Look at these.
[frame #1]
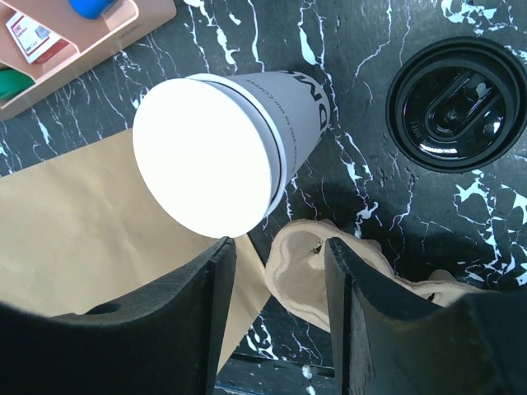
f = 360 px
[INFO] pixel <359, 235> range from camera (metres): 0.313
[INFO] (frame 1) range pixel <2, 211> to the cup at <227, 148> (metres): 0.142
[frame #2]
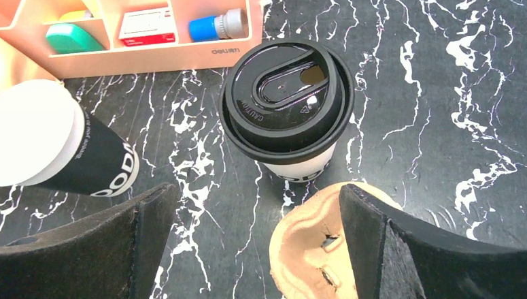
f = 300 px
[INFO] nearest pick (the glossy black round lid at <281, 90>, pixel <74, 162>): glossy black round lid at <281, 90>
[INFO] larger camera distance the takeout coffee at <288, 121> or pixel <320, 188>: pixel <320, 188>
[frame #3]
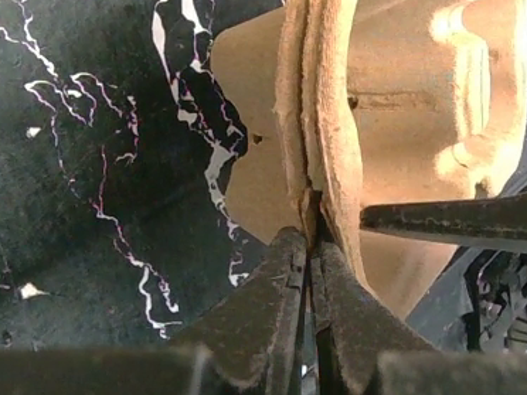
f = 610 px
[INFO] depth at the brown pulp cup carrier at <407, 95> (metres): 0.196
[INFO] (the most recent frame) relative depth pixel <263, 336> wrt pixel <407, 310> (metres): -0.088
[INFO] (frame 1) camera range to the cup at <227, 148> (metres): 0.179
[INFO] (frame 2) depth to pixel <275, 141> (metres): 0.174
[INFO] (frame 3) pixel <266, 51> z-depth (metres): 0.167
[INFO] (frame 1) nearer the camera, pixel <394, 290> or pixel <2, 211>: pixel <394, 290>
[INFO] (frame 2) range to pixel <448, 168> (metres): 0.259
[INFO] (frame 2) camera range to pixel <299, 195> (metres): 0.278
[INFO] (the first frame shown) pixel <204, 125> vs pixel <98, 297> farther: pixel <98, 297>
